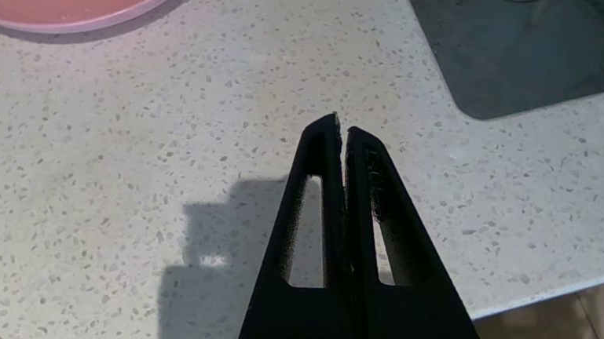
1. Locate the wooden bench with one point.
Not in this picture
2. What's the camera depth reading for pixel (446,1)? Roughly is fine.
597 mm
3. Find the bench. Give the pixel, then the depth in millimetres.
(271,65), 297 mm
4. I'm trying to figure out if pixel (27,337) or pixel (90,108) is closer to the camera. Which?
Pixel (27,337)
